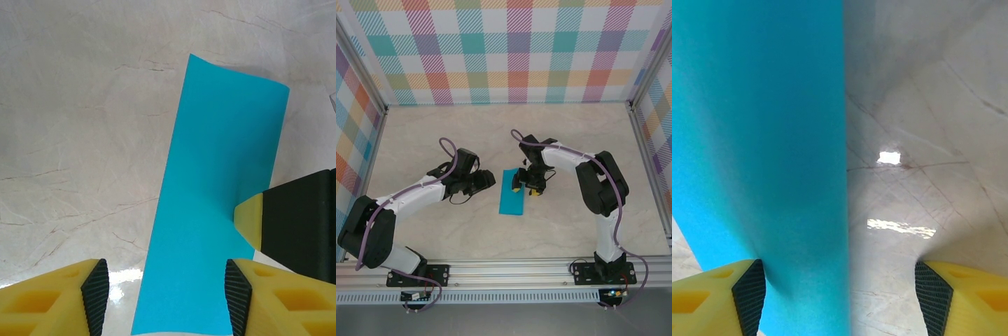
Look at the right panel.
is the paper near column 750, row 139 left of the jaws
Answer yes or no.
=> Yes.
